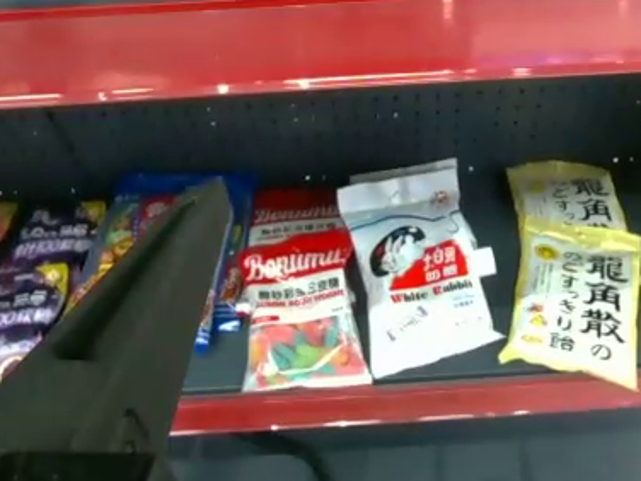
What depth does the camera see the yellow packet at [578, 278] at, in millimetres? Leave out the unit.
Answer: 609
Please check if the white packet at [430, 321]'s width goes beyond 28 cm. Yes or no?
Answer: no
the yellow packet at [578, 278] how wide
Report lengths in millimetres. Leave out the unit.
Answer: 123
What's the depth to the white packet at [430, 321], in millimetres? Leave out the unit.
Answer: 577
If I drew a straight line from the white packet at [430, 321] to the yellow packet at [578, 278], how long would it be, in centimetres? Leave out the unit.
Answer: 17.1
